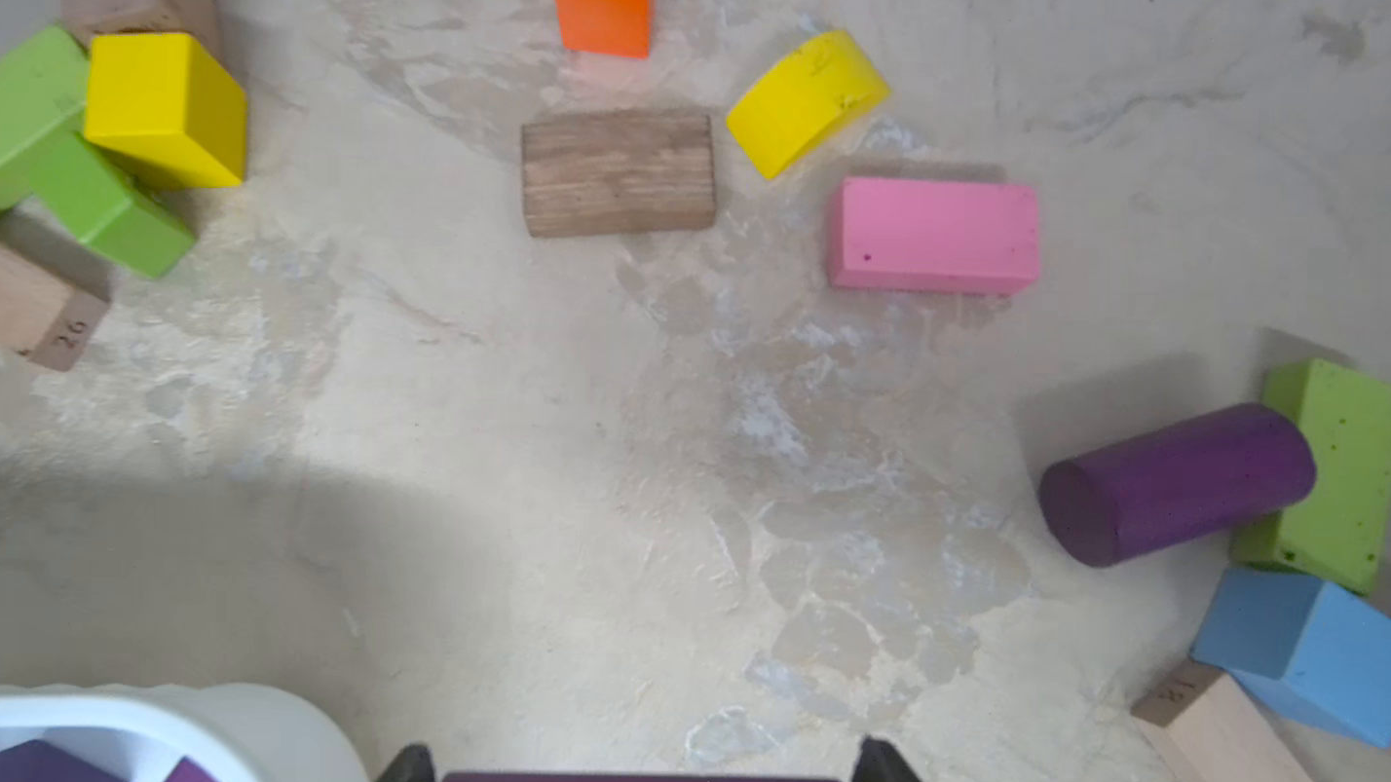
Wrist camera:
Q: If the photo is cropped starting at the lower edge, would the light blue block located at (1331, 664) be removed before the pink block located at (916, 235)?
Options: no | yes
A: yes
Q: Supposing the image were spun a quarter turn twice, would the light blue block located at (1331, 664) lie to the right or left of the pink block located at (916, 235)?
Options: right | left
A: left
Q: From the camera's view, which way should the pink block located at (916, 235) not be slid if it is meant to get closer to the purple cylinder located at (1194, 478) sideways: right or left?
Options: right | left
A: left
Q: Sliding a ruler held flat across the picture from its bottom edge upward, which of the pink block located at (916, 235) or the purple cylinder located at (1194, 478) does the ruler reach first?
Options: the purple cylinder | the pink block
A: the purple cylinder
